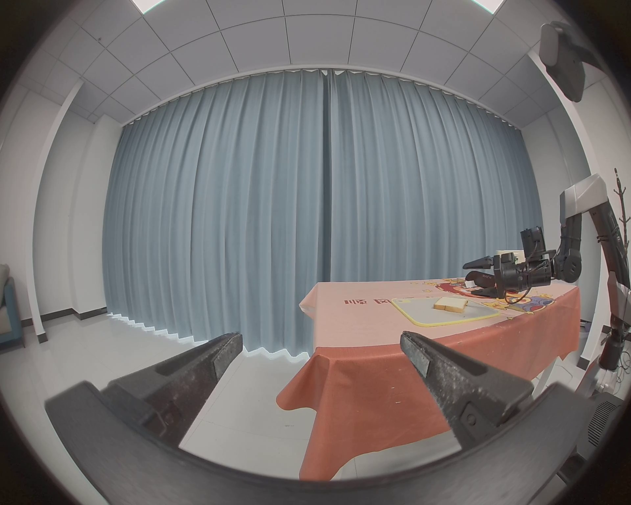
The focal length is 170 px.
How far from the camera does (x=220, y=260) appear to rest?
1336mm

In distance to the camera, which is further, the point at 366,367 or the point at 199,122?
the point at 199,122

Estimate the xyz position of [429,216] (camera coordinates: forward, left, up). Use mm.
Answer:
(1295, -981, 305)

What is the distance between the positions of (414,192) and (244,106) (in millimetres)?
1840

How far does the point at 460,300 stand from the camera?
1.185ft

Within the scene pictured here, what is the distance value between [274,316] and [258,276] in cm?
34.6

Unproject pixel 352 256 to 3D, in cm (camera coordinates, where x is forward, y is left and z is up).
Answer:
(130.4, -28.5, -3.4)

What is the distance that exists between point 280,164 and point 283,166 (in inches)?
1.13

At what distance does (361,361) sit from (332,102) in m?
1.903

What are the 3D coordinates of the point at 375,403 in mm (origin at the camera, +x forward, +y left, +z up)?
(209, -96, -243)

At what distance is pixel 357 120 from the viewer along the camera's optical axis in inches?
51.10

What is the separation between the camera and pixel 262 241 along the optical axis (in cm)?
132.7

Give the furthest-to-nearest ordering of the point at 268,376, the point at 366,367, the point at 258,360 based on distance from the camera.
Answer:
the point at 258,360 → the point at 268,376 → the point at 366,367

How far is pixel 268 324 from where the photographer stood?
1316 mm

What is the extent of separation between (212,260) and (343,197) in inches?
47.96

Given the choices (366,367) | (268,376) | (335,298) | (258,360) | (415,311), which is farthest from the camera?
(258,360)

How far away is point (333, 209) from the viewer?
126.9cm

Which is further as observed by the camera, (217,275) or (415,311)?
(217,275)

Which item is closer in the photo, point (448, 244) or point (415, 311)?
point (415, 311)

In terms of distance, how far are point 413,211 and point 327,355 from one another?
4.693 ft

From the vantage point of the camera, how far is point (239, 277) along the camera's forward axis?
4.402 ft

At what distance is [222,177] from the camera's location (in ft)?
4.359

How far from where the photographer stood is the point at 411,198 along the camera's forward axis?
51.22 inches
